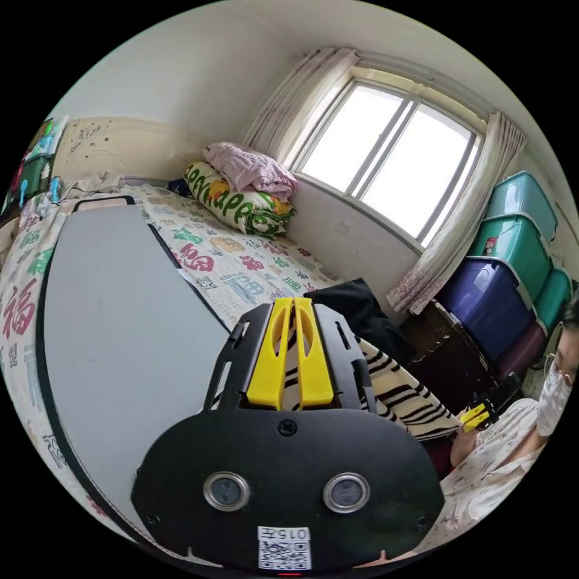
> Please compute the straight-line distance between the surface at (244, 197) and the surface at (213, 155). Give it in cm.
73.4 cm
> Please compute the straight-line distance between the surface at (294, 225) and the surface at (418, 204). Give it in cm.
130.9 cm
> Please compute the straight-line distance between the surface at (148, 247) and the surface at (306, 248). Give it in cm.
140.0 cm
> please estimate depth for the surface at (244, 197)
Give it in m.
1.137 m
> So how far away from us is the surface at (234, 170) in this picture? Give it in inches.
43.3 in
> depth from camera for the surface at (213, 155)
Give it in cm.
120.6 cm
